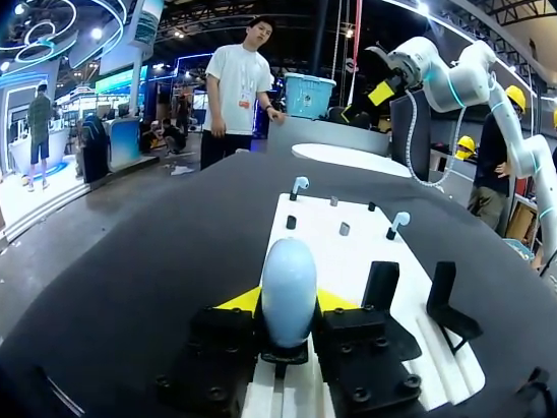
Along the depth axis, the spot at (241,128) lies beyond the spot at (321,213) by 104.5 centimeters.
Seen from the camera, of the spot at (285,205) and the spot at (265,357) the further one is the spot at (285,205).
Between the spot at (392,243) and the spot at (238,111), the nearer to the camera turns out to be the spot at (392,243).
